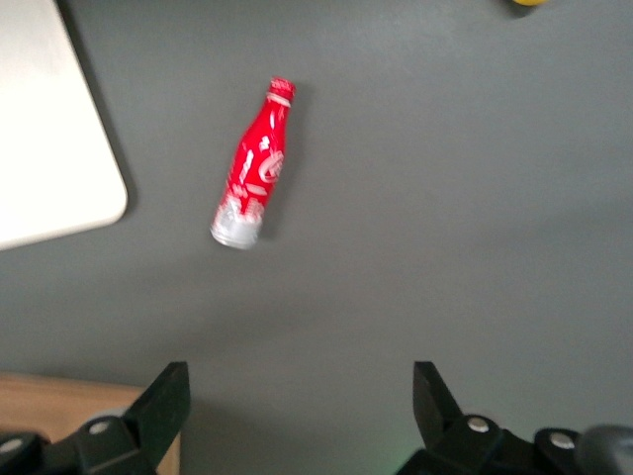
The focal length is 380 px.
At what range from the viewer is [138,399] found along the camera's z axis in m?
0.113

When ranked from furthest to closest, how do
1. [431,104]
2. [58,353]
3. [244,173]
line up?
[58,353] > [431,104] > [244,173]

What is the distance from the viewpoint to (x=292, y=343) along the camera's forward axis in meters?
0.513

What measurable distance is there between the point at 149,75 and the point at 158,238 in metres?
0.190

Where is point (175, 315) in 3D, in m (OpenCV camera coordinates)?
(-0.191, 0.101, 0.499)

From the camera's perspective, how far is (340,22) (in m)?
0.413

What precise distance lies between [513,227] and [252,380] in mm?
401

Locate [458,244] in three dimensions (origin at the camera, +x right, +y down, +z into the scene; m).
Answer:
(0.173, 0.009, 0.481)

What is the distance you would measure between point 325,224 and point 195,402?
316 millimetres

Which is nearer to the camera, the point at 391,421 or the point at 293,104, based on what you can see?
the point at 293,104

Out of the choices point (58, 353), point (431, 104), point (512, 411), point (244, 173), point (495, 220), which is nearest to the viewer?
point (244, 173)

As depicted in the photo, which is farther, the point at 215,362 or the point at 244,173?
the point at 215,362

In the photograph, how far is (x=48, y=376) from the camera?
0.522 meters

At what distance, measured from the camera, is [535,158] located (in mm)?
455

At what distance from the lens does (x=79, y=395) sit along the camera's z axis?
51.0cm

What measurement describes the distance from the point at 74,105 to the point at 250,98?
0.200 metres

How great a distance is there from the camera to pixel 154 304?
1.624ft

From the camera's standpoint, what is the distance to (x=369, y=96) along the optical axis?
0.433 m

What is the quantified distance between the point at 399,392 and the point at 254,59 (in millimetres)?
469

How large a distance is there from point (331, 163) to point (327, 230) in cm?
8.1

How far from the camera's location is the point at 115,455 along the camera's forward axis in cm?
8.1

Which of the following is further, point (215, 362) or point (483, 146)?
point (215, 362)

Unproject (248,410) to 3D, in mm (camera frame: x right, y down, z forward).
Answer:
(-103, 245, 540)
